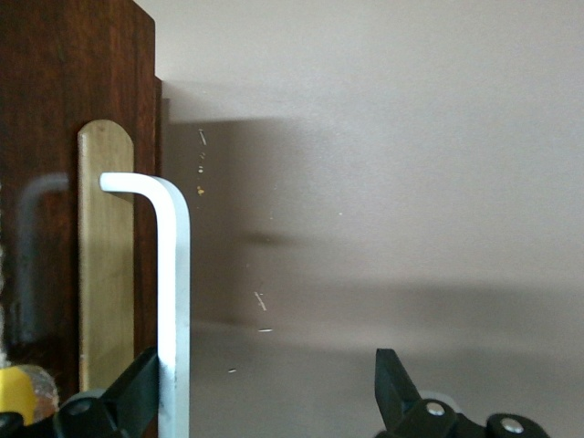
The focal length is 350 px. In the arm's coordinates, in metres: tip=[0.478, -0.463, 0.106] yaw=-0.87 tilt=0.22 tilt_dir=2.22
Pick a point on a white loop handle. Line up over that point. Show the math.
White loop handle: at (172, 301)
Going straight down, the gripper lands at: (313, 291)
Offset right in the image ≈ -0.030 m
Offset up in the image ≈ 0.034 m, after correcting for the viewing angle (in raw pixels, the point is below the landing spot)
Image right, in the arm's axes = (cos(yaw), sin(yaw)) = (cos(-0.87), sin(-0.87)) = (0.645, -0.764)
Image up, in the arm's axes = (-sin(yaw), cos(yaw)) = (0.764, 0.645)
Move = offset right × image right + offset up × image up = -0.030 × (0.645, -0.764) + 0.034 × (0.764, 0.645) = (0.007, 0.045) m
New position = tip + move = (0.478, -0.463) + (0.007, 0.045) = (0.485, -0.418) m
Distance to move = √(0.007² + 0.045²) = 0.046 m
Lined up already (within 0.02 m)? 0.046 ≥ 0.02, so no
